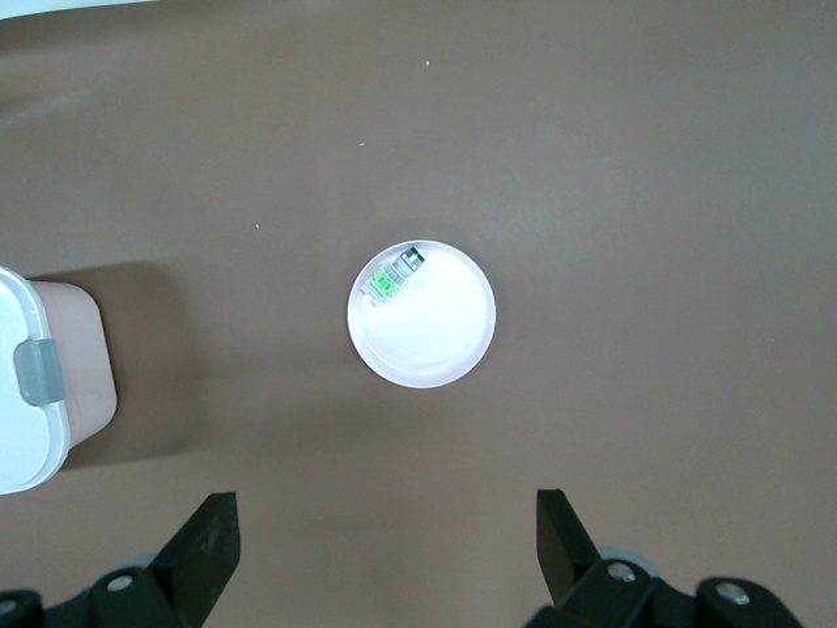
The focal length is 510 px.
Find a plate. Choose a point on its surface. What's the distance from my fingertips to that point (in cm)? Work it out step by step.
Where the fingertips would meet: at (388, 500), depth ≈ 16.4 cm
Plate: at (423, 339), depth ≈ 64.6 cm
Ahead = object depth - fingertip depth = 64.6 - 16.4 = 48.2 cm
Right of the fingertips ≈ 1.3 cm
Down from the fingertips ≈ -3.0 cm
Distance = √(ahead² + right² + down²) = √(48.2² + 1.3² + (-3.0)²) = 48.3 cm
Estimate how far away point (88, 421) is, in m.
0.58
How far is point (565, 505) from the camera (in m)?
0.14
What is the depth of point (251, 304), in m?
0.65
